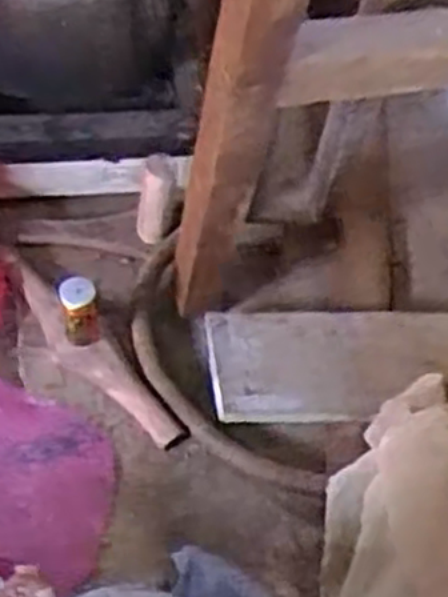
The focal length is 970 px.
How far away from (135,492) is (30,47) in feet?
1.74

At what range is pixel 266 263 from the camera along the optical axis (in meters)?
1.14

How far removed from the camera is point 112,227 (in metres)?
1.10

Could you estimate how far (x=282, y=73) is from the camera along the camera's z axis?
0.78 metres

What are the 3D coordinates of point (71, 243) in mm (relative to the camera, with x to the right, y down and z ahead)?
(-171, -62, 1083)

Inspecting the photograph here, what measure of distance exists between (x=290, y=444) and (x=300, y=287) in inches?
8.90

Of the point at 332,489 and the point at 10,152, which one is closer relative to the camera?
the point at 332,489

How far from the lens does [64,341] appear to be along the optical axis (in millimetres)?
975

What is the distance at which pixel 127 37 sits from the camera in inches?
42.55

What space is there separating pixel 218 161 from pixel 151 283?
24.9 cm

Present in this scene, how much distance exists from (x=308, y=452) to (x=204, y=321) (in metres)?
0.17

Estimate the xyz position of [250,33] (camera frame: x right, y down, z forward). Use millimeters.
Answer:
(18, -194, 733)

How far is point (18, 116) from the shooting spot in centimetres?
100.9

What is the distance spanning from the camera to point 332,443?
0.99m

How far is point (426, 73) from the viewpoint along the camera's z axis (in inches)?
33.18

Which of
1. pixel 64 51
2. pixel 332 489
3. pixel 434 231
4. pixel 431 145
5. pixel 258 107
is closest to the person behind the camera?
pixel 258 107

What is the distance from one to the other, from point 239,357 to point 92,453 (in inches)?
7.09

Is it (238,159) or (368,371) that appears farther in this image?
(368,371)

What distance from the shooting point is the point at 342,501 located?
884 mm

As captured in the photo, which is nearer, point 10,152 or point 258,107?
point 258,107

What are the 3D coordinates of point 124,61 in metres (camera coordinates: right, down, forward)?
(-0.114, -0.269, 1.122)

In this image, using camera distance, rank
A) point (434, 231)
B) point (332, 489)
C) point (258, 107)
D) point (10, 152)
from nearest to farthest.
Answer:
point (258, 107), point (332, 489), point (10, 152), point (434, 231)

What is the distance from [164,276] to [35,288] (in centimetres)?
14.1
